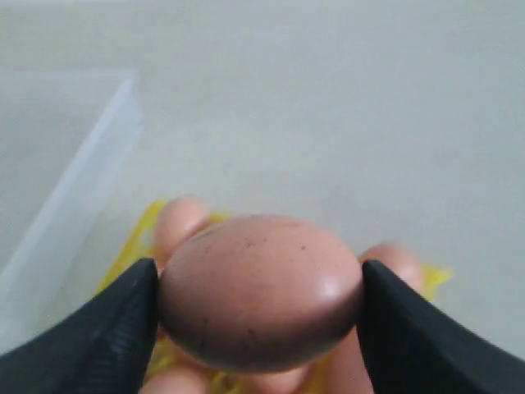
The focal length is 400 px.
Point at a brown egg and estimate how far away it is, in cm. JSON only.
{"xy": [259, 295], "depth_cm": 9.3}
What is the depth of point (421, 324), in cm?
8.3
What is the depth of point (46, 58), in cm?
56.1
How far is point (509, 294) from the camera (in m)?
0.279
